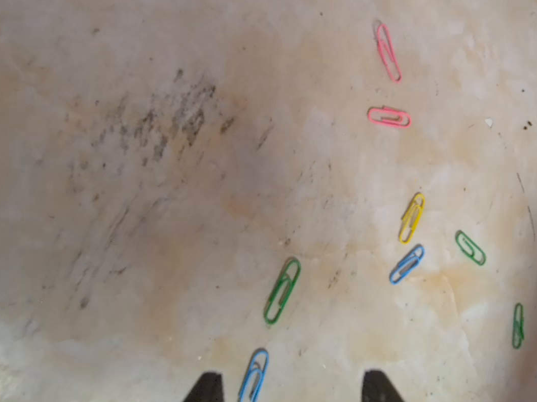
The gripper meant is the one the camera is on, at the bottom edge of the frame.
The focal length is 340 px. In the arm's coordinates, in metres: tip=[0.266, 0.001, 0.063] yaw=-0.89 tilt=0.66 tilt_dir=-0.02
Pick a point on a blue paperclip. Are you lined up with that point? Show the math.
Blue paperclip: at (252, 384)
Going straight down, the gripper lands at: (231, 328)
Gap right in the image ≈ 0.010 m
Gap up in the image ≈ -0.025 m
Image right, in the arm's axes = (cos(yaw), sin(yaw)) = (cos(-0.89), sin(-0.89)) = (0.629, -0.777)
Image up, in the arm's axes = (-sin(yaw), cos(yaw)) = (0.777, 0.629)
Move = gap right · image right + gap up · image up = 0.010 · (0.629, -0.777) + (-0.025) · (0.777, 0.629) = (-0.013, -0.023) m
Target = tip + move = (0.266, 0.001) + (-0.013, -0.023) = (0.253, -0.022) m
Distance to move = √((-0.013)² + (-0.023)²) = 0.026 m
Lined up (within 0.02 m)? 0.026 ≥ 0.02, so no
